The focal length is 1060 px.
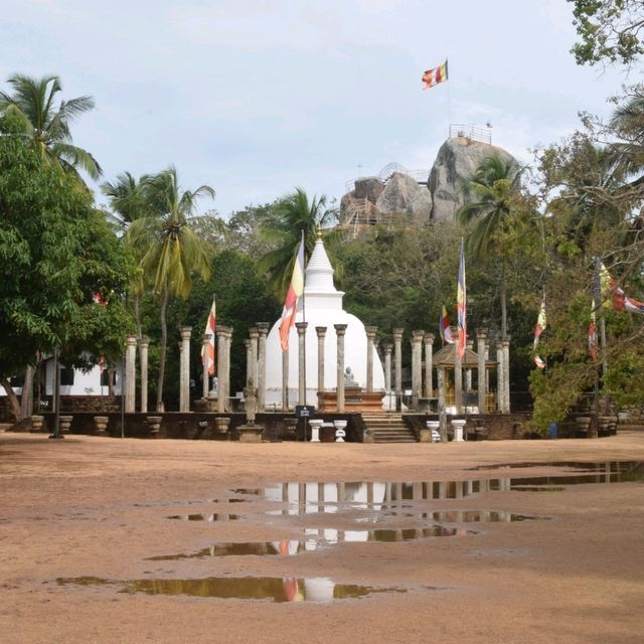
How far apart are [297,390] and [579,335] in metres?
27.5

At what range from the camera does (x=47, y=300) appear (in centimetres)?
2247

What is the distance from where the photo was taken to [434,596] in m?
8.48

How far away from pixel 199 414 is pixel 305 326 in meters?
5.19

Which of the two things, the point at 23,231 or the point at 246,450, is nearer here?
the point at 23,231

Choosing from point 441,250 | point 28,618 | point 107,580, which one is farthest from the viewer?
point 441,250

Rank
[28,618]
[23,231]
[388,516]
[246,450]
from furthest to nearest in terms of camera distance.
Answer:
[246,450], [23,231], [388,516], [28,618]

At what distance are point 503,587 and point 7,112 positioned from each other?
2124 centimetres

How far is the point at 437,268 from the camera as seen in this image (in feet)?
185

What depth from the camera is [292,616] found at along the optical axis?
25.4 feet

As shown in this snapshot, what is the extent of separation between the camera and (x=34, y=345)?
2364 cm

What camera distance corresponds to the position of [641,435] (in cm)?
3928

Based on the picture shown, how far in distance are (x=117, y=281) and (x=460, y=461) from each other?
10890mm

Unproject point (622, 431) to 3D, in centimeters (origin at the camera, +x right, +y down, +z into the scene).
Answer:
(1233, 448, 4353)

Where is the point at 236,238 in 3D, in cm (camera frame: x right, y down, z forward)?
(-587, -573, 7319)

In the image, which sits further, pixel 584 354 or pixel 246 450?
pixel 246 450

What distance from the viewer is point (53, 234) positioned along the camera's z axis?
875 inches

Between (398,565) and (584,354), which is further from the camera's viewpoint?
(584,354)

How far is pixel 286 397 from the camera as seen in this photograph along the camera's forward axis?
1586 inches

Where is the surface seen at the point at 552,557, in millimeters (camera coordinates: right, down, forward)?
(2275, 2324, 10445)

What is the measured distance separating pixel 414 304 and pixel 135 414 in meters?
22.5

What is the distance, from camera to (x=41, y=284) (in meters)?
22.4

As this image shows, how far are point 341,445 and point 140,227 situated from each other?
1860 centimetres
